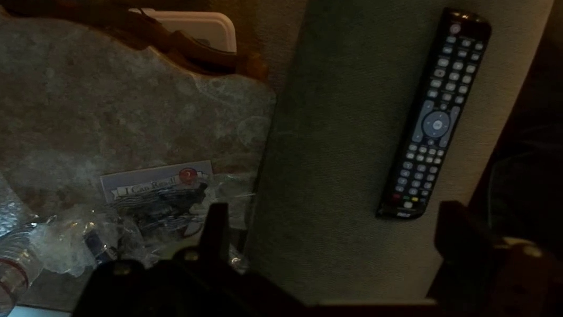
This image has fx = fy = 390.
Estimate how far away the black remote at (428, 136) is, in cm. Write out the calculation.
Real span ≈ 20.9 cm
Edge pixels: (401, 218), (470, 12)
Apparent span = √((470 − 401)² + (218 − 12)²) = 217 px
Distance = focal length × real span ÷ apparent span = 390 × 20.9 ÷ 217 = 37.6 cm
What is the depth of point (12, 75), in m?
0.49
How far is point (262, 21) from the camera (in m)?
1.03
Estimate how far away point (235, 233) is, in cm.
54.4
